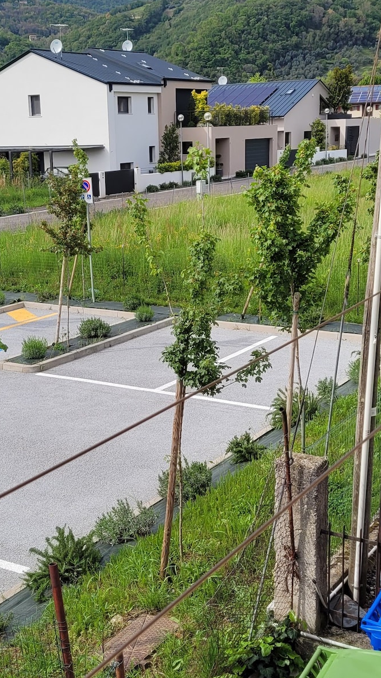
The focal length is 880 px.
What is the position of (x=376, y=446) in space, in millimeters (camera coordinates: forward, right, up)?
(9381, 1947, -1137)

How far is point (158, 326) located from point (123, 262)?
4.64m

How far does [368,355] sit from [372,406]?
1.36ft

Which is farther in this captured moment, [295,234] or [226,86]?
[226,86]

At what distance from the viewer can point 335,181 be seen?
1407 centimetres

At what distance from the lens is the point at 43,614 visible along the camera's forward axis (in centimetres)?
774

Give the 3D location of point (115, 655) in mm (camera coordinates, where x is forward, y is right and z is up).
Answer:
(3585, -308, -1310)

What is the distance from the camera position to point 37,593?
8212 millimetres

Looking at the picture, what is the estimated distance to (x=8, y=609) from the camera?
8.07 metres

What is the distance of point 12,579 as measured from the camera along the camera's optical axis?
8.72m

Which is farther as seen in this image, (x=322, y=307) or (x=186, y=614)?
(x=322, y=307)

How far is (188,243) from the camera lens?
23.5 metres

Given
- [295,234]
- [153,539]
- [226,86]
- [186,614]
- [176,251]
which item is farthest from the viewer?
[226,86]

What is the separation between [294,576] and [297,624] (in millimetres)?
350

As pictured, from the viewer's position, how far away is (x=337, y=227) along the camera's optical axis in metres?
12.3

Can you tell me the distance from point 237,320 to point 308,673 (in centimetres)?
1485

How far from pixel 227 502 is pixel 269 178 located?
4474mm

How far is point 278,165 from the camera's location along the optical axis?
11.9 metres

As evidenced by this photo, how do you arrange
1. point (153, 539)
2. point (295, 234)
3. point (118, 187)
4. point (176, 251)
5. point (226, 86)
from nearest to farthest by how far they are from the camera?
point (153, 539), point (295, 234), point (176, 251), point (118, 187), point (226, 86)

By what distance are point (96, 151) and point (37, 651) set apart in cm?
4480

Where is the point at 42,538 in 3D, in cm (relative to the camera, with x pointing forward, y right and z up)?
(964, -164, -221)

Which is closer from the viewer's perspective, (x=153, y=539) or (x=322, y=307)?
(x=153, y=539)

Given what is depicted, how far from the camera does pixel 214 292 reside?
965 centimetres
